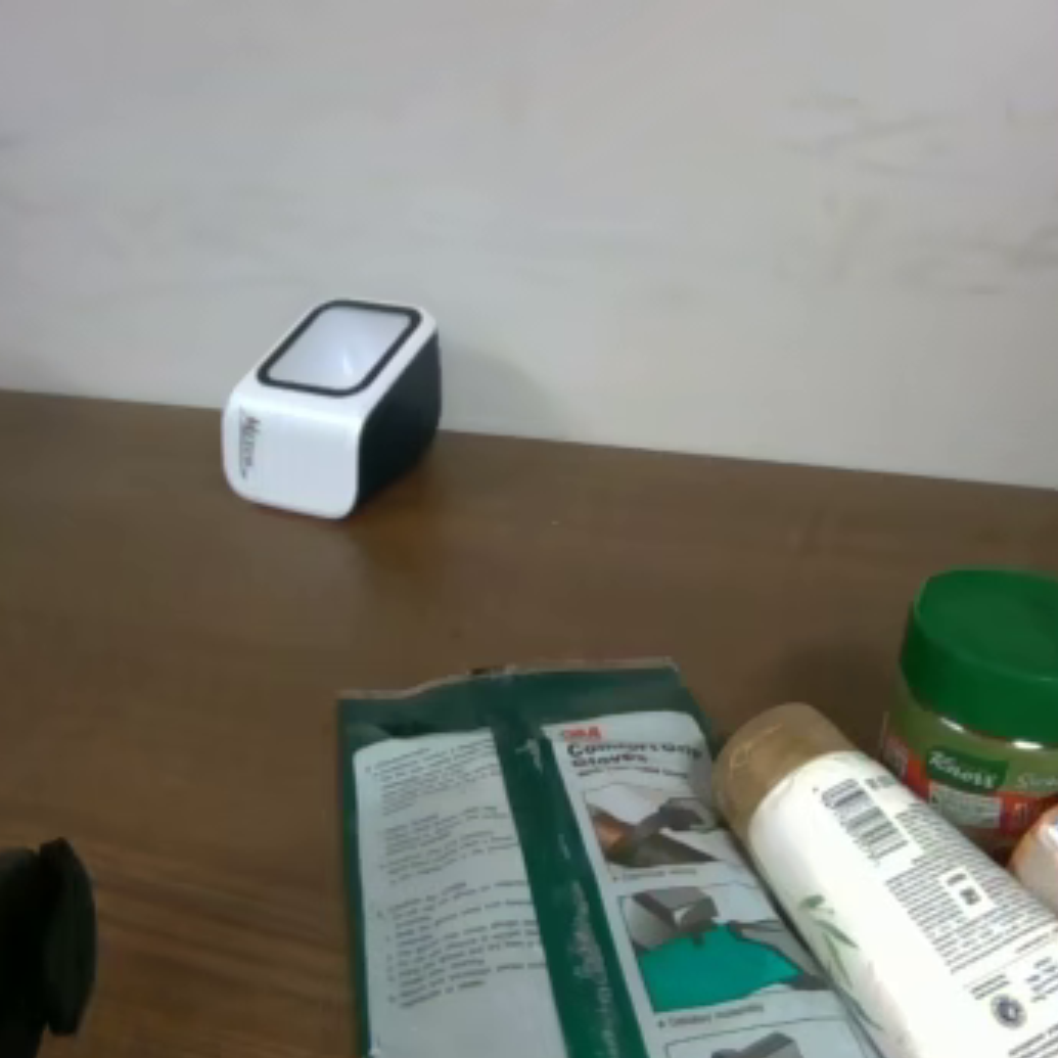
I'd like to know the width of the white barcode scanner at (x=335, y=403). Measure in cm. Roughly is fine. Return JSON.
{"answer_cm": 13}

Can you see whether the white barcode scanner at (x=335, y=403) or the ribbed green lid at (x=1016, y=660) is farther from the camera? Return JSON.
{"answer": "white barcode scanner"}

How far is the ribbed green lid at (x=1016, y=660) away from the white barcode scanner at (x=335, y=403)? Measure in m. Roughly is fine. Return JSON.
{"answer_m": 0.36}

